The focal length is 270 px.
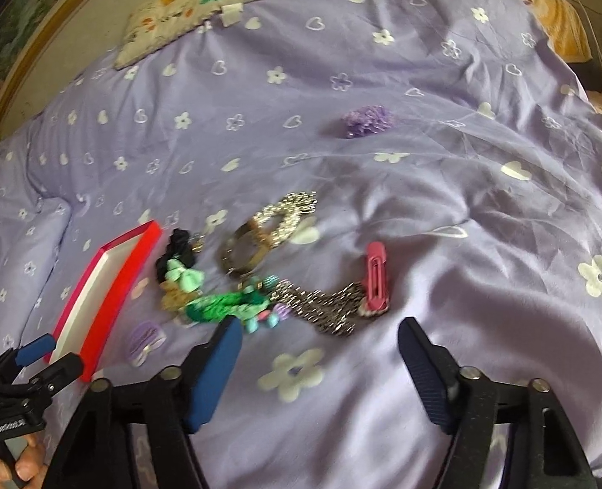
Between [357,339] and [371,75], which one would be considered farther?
[371,75]

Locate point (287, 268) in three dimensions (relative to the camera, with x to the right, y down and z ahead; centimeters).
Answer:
(-1.2, 2.1, 24.0)

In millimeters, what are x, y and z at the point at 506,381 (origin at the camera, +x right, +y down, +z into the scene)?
(114, 77, 103)

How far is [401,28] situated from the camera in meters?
0.391

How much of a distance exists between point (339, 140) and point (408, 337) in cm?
35.4

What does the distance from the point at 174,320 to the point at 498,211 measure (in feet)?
1.077

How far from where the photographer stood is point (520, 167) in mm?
212

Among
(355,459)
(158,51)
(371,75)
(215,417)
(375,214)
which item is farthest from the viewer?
(158,51)

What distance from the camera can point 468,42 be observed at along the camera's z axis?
0.351 m

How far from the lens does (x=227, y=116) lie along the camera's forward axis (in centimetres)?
54.9

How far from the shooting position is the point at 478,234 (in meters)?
0.179

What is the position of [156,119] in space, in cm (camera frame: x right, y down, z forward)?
(-37.1, -31.6, 55.5)

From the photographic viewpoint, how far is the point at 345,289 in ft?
0.652

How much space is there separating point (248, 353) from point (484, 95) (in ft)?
1.848

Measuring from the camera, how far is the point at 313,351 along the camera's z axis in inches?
6.64

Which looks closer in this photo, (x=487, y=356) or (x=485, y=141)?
(x=487, y=356)

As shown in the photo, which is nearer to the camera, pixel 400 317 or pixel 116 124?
pixel 400 317

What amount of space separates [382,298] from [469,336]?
0.213 ft

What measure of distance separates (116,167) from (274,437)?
79.2 cm

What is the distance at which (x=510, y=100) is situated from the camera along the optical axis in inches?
13.54

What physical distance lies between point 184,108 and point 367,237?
0.571m

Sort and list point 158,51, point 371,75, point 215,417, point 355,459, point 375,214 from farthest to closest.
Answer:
point 158,51, point 371,75, point 375,214, point 215,417, point 355,459

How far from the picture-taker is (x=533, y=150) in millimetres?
224
